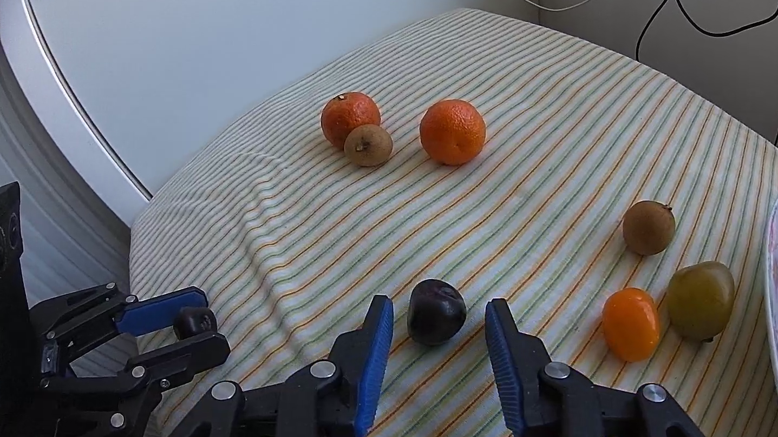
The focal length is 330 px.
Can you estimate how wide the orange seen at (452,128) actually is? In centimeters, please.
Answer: Just about 3.6 cm.
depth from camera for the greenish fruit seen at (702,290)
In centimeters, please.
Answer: I'd estimate 9.5 cm.
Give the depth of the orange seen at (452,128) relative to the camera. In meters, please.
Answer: Somewhere near 0.171 m.
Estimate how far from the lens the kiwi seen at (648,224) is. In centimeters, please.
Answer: Roughly 12.3 cm from the viewpoint.
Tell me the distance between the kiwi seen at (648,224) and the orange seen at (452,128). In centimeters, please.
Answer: Roughly 10.8 cm in a straight line.
